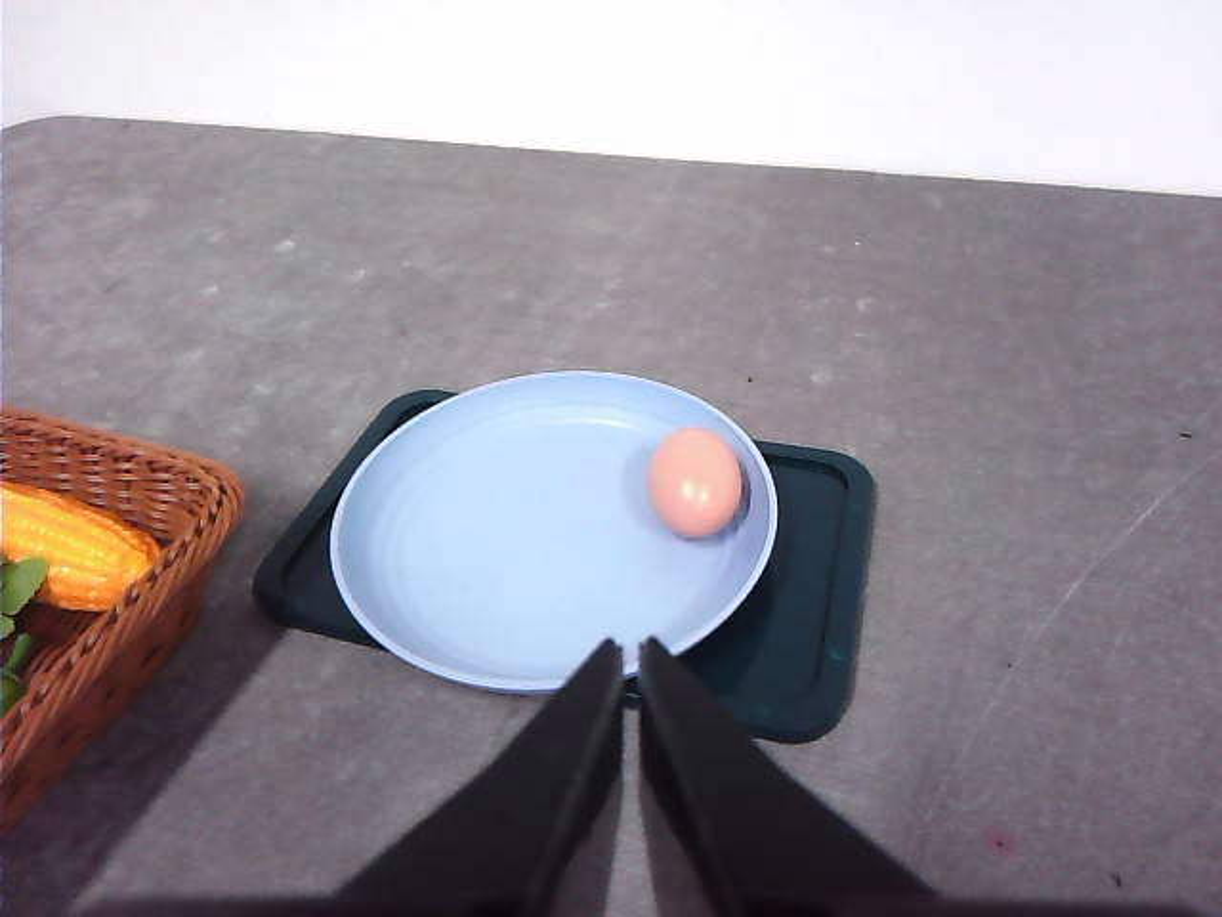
Quick check: the egg wider than 2 cm?
=> Yes.
Depth of the blue plate from the viewer? A rough figure will do.
=> Approximately 39 cm.
what is distance of the egg to the camera
A rough figure will do.
=> Approximately 38 cm.
